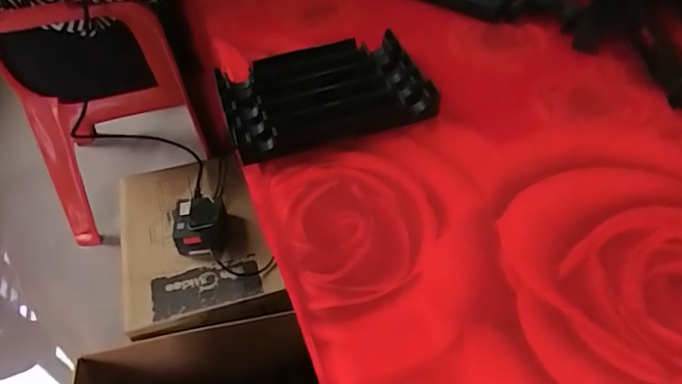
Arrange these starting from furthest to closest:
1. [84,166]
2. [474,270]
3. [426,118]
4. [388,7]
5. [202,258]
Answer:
[84,166] → [202,258] → [388,7] → [426,118] → [474,270]

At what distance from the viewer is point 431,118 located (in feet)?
1.698

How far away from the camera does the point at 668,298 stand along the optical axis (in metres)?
0.374

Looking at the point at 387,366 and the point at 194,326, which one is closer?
the point at 387,366

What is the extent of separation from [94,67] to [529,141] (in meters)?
0.665

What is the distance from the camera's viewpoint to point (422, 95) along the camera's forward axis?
0.516m

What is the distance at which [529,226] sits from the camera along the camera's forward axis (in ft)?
1.414

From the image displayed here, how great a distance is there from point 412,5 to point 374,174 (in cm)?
34.4

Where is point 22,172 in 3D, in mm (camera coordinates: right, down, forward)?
(-885, -53, 1438)

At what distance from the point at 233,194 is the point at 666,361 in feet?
2.505

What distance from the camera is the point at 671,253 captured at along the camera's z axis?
40.2 cm

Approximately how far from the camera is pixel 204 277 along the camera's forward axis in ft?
2.562

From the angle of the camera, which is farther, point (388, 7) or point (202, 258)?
point (202, 258)

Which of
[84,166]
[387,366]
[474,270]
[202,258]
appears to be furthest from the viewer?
[84,166]

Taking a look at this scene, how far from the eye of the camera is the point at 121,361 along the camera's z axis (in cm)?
72.8

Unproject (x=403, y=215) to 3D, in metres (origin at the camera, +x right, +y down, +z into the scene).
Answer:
(0.052, 0.020, 0.436)

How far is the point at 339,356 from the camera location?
1.198ft

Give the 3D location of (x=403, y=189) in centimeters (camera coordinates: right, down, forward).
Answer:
(5.4, -0.2, 45.2)

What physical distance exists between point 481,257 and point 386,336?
10.3 centimetres

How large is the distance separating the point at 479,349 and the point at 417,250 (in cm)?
9.0

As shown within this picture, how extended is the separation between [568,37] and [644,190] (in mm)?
237

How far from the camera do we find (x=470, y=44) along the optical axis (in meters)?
0.596

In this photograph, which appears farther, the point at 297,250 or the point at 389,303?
the point at 297,250
